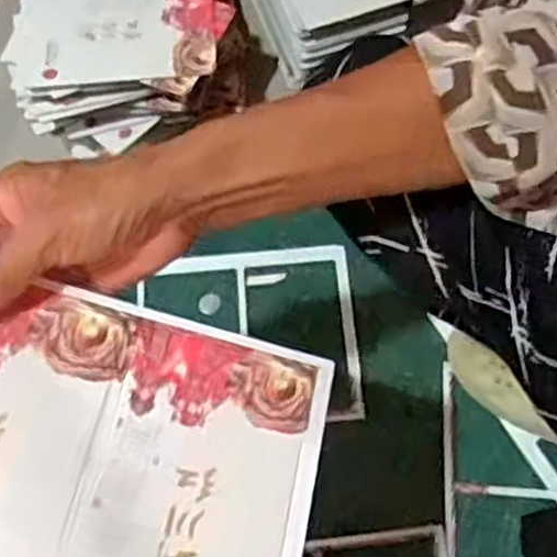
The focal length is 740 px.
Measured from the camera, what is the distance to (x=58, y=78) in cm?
51.7

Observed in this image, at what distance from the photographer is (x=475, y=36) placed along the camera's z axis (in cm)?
33.1

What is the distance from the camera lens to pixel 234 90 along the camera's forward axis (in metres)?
0.56

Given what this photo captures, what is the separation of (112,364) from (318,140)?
14.0cm

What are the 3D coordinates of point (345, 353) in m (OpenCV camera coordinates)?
(0.061, 0.063, 0.687)

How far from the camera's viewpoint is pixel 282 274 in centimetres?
71.7

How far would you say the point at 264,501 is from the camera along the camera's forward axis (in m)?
0.36

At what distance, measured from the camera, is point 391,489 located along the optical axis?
2.165 feet

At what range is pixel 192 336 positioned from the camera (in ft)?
1.21

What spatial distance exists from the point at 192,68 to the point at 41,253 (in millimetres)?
244

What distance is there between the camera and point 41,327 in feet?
1.14

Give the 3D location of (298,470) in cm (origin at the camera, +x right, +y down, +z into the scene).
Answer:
(1.0, 8.7, 36.6)

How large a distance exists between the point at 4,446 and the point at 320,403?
0.14m

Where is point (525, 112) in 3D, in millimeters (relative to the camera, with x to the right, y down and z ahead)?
(113, -76, 329)

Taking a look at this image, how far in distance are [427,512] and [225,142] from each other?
0.43 m

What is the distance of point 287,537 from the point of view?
0.36 m

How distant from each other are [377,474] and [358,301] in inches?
5.70
